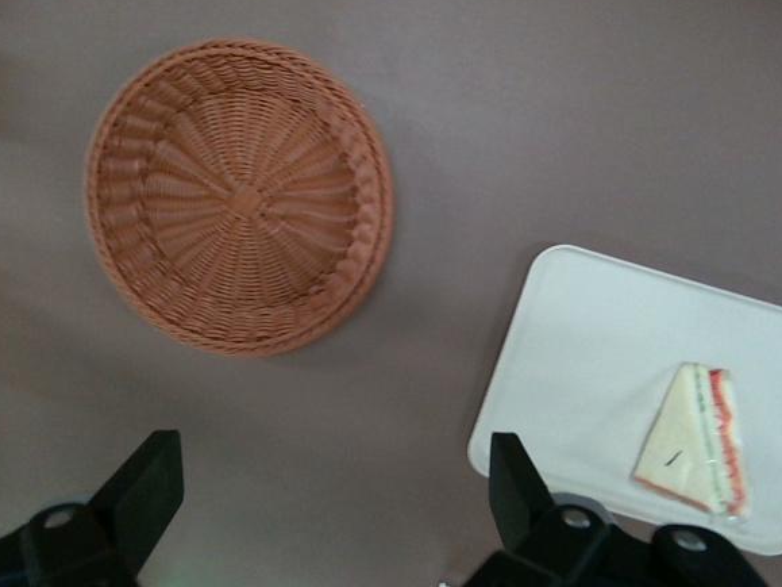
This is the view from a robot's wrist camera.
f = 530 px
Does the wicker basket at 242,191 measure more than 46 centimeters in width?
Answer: nope
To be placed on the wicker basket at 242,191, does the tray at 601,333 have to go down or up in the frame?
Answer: up
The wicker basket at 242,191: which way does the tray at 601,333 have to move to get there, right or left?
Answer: left
